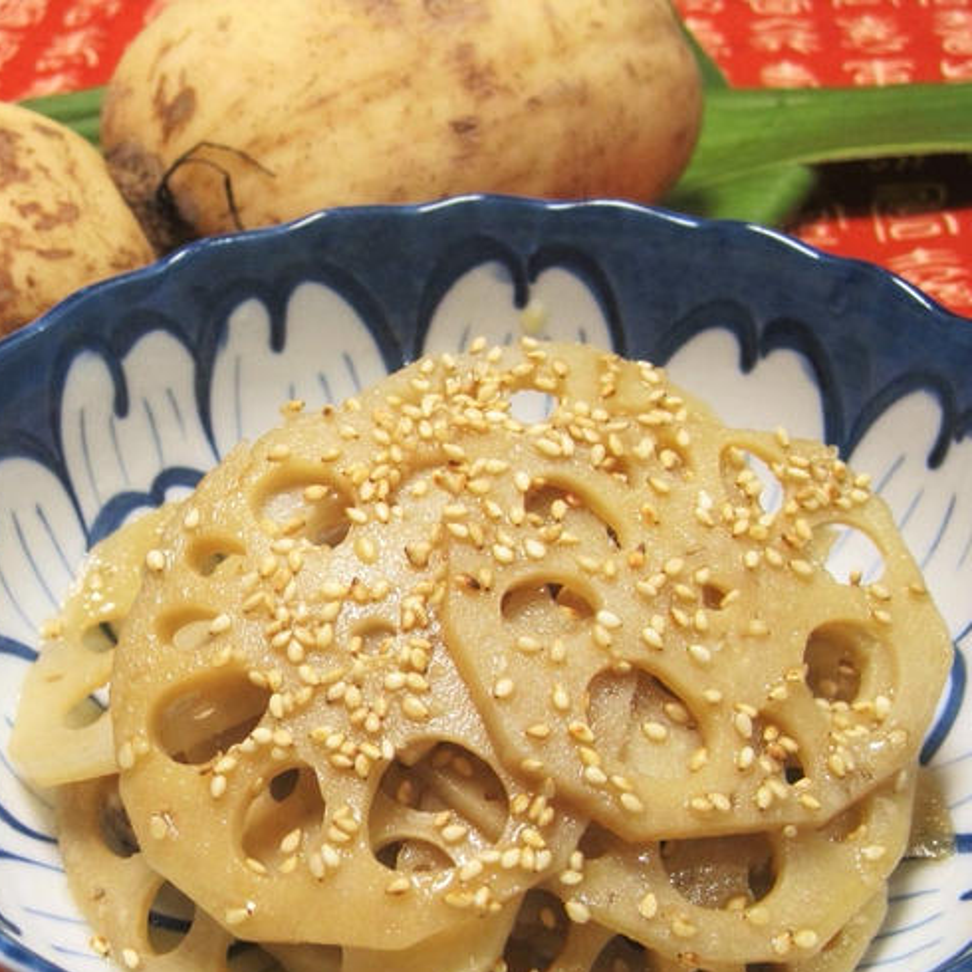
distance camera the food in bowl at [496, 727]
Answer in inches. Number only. 9.4
